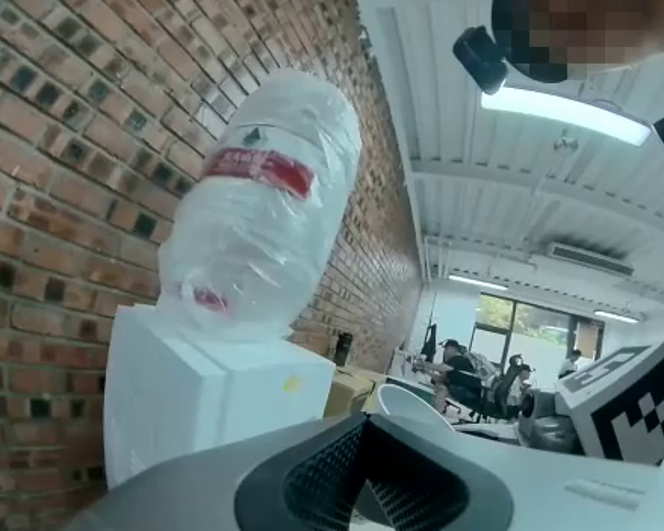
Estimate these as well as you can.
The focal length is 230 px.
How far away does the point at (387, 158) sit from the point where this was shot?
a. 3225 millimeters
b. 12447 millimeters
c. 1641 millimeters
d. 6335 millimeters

c

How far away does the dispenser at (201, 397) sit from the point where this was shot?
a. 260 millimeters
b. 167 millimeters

b

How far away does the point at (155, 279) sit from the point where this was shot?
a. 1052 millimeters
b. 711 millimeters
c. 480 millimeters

c

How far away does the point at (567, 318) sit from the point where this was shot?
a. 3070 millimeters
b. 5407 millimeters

a

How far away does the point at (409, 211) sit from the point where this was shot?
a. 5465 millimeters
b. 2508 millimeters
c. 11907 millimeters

b

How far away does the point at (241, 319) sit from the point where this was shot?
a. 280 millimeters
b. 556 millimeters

a

